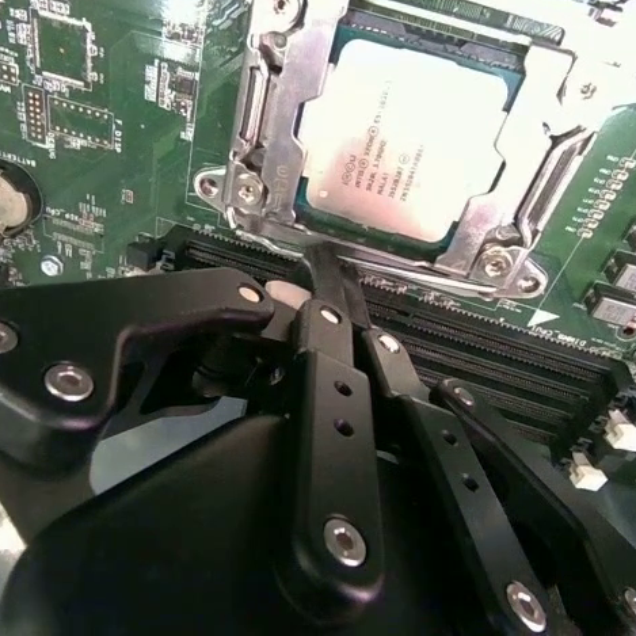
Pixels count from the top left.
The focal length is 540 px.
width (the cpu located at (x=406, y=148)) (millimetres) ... 44
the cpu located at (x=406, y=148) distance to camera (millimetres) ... 130
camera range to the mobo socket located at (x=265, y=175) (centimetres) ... 14.4
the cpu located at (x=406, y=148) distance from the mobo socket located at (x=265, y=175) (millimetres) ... 37
